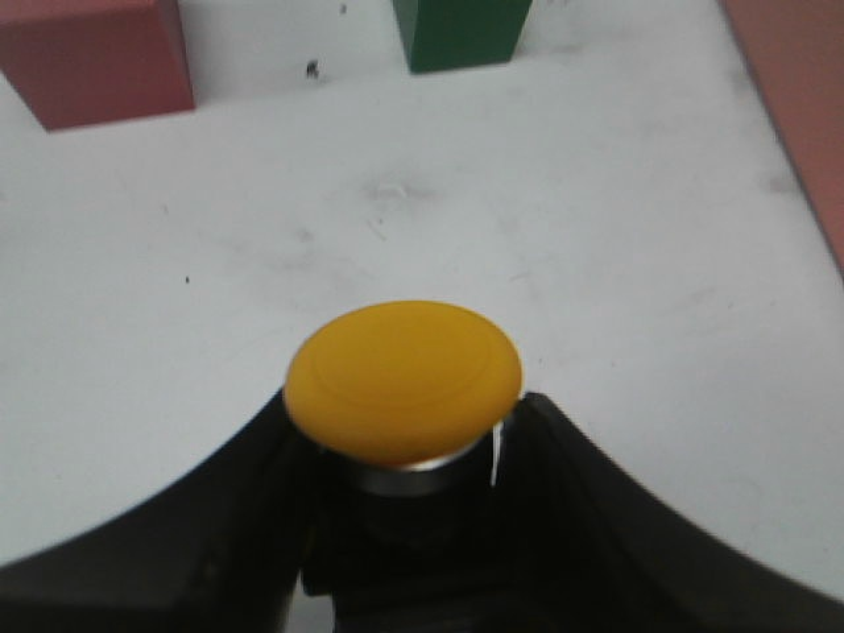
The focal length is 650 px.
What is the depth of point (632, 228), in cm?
28.3
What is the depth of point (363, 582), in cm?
11.0
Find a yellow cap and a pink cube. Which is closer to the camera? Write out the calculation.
Yellow cap: pixel (400, 383), depth ≈ 10.3 cm
Pink cube: pixel (86, 62), depth ≈ 23.6 cm
Comparison: 10.3 < 23.6
Closer to the camera: yellow cap
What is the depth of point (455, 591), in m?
0.11
